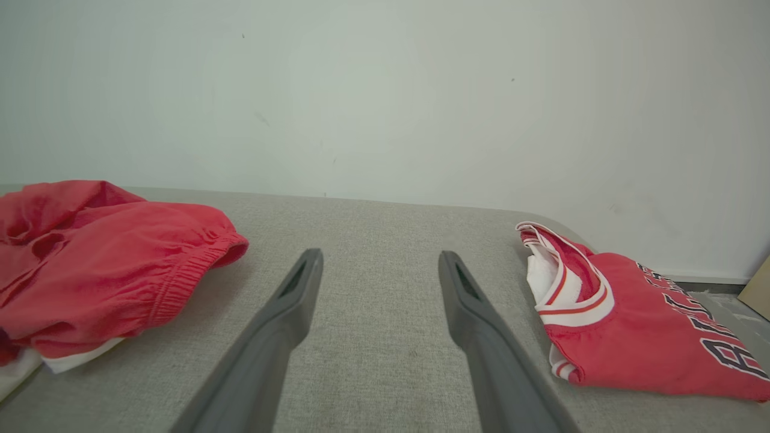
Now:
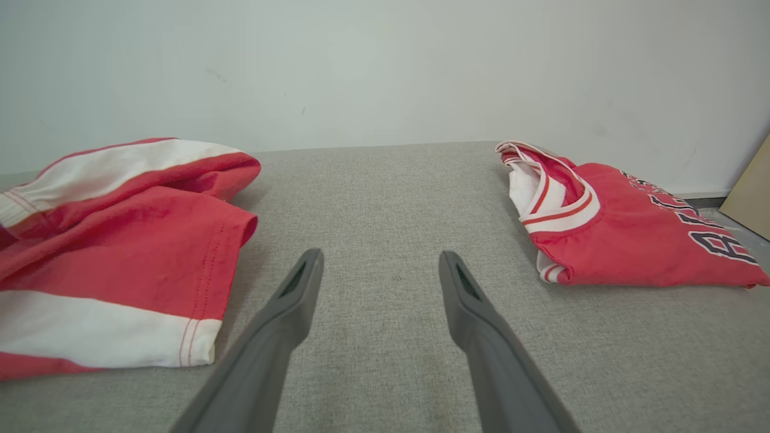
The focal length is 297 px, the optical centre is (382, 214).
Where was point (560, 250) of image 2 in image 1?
[573, 347]
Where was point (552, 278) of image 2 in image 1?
[563, 375]
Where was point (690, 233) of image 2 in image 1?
[702, 340]
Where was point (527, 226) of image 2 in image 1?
[542, 316]
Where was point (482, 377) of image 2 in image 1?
on the gripper
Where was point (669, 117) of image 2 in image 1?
[688, 201]
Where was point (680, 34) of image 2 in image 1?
[701, 126]
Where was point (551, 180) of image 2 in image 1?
[568, 271]
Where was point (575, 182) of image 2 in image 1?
[591, 274]
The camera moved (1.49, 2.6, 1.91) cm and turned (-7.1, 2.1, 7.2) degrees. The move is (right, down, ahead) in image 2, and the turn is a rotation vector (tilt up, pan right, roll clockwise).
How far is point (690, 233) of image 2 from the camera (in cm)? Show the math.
Match in image 1: (702, 340)
Lens distortion: too large to triangulate
Depth ~ 23.1 cm
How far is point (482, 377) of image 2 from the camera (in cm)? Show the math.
Match in image 1: it moves with the camera, so can't triangulate
Depth ~ 7.0 cm
